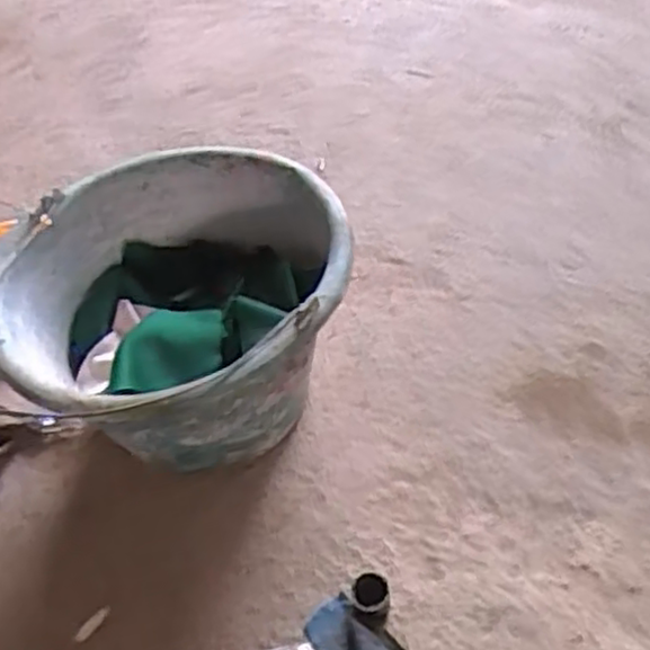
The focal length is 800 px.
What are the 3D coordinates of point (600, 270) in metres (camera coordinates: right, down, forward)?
(0.252, -0.049, 0.722)

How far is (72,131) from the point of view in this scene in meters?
0.926

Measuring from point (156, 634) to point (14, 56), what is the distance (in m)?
0.821

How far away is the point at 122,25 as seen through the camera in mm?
1114

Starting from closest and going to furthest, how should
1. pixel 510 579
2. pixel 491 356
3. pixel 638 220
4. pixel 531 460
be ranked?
pixel 510 579 → pixel 531 460 → pixel 491 356 → pixel 638 220

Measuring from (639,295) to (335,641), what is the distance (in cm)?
39.6

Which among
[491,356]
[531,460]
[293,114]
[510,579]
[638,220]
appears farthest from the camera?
[293,114]

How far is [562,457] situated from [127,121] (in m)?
0.640

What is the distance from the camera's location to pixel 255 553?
0.579m

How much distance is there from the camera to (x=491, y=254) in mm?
752

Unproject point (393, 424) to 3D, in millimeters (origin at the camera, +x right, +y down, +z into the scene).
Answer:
(54, 77, 632)

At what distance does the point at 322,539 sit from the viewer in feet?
1.904

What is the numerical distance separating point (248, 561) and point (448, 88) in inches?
25.14

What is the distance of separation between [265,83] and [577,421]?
57.9 centimetres

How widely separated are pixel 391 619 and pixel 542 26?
83.5cm

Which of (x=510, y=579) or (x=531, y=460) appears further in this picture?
(x=531, y=460)

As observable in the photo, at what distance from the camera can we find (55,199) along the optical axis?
59.7 cm

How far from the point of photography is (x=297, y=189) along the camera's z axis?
0.623 m

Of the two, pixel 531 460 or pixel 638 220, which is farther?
pixel 638 220

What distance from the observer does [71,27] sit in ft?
3.633

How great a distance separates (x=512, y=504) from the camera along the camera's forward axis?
0.585 m

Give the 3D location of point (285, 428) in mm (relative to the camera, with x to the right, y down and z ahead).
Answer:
(-30, 79, 621)
